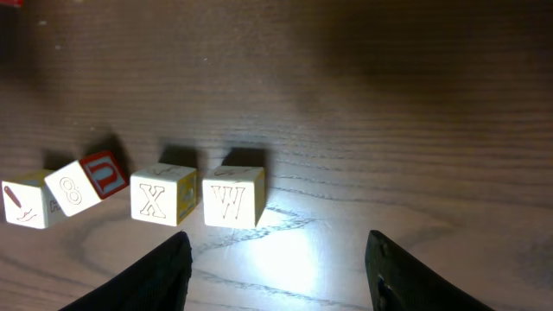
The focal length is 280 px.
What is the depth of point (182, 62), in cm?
17.7
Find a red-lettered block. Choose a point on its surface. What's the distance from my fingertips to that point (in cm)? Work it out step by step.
Where the fingertips would meet: at (273, 257), depth: about 9.5 cm
Red-lettered block: at (89, 180), depth: about 17.5 cm
Ahead = object depth - fingertip depth = 17.5 - 9.5 = 8.0 cm
Right of the fingertips: about -11.6 cm
Down from the fingertips: about -1.9 cm
Total distance = sqrt(ahead^2 + right^2 + down^2) = sqrt(8.0^2 + (-11.6)^2 + (-1.9)^2) = 14.2 cm
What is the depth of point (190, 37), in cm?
17.3
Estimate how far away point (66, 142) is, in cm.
20.3
